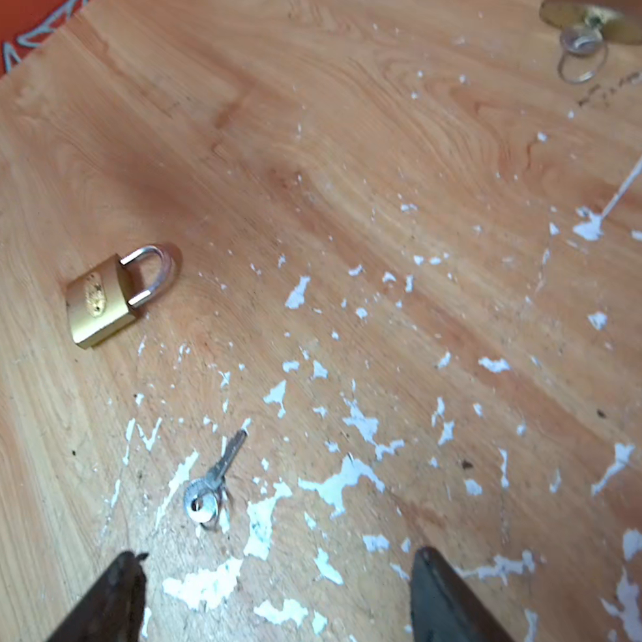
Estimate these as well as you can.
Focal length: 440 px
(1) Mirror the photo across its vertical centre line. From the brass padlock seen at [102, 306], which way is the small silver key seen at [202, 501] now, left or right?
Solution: Left.
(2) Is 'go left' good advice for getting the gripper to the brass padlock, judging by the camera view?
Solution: Yes.
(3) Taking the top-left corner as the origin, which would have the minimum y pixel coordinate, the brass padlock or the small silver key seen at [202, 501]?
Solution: The brass padlock.
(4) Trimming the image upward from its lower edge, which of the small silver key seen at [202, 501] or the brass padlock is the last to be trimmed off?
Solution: The brass padlock.
